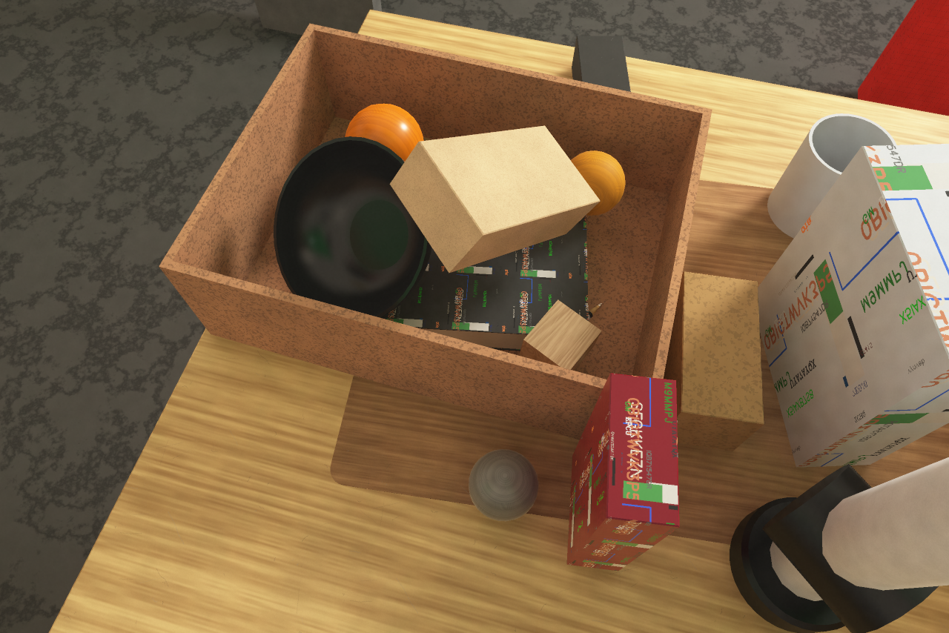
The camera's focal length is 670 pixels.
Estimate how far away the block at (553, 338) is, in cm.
54.5
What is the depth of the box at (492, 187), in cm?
52.3
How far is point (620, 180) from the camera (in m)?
0.618
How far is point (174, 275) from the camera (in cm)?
53.9
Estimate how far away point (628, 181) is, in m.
0.718
